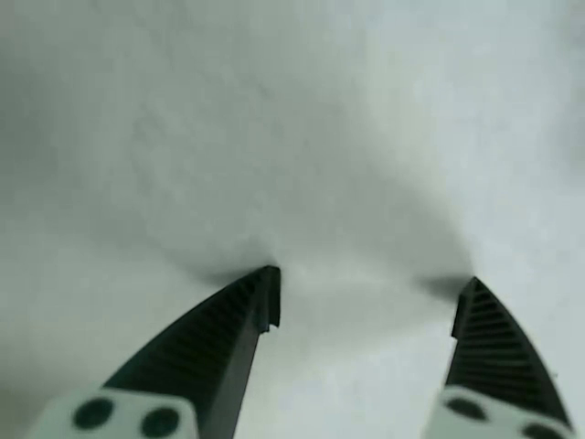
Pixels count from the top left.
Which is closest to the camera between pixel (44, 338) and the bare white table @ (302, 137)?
the bare white table @ (302, 137)

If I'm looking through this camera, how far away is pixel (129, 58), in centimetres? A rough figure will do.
approx. 10 cm

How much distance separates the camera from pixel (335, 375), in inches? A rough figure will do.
approx. 5 in

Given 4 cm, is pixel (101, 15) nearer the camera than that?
no

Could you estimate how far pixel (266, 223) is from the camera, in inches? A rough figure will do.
approx. 4 in

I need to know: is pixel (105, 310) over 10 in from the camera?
no

